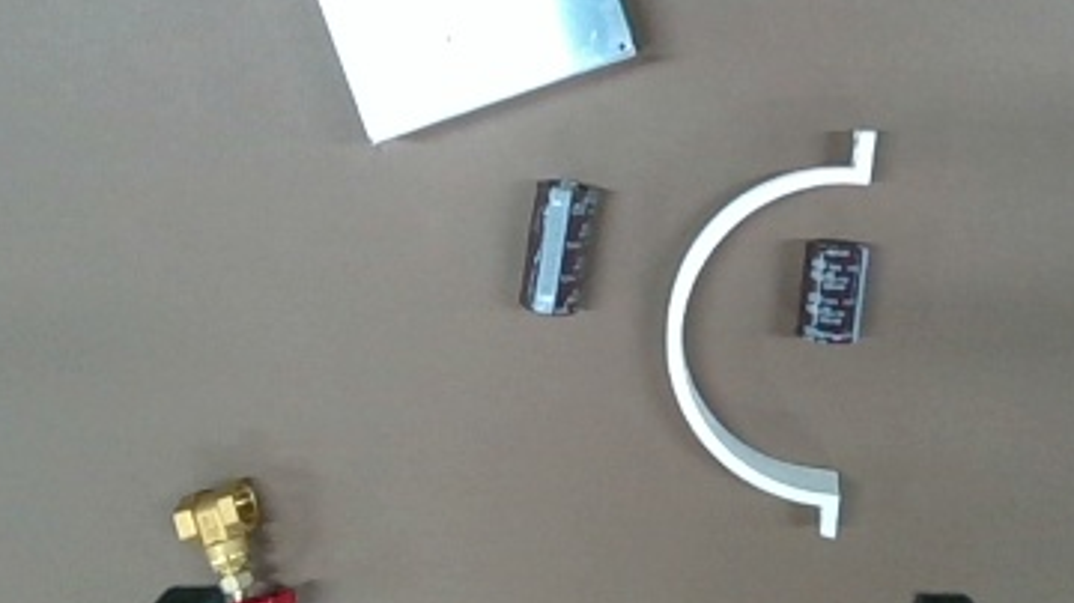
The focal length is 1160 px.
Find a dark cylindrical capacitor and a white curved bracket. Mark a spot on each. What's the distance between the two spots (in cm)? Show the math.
Dark cylindrical capacitor: at (562, 204), depth ≈ 54.3 cm
White curved bracket: at (795, 482), depth ≈ 56.8 cm
Difference in the image plane ≈ 17.6 cm
Depth difference = 56.8 − 54.3 = 2.5 cm
Distance = √(difference in the image plane² + depth difference²) = √(17.6² + 2.5²) = 17.8 cm
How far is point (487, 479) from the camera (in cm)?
59.6
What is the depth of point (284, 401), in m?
0.59
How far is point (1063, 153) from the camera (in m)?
0.56
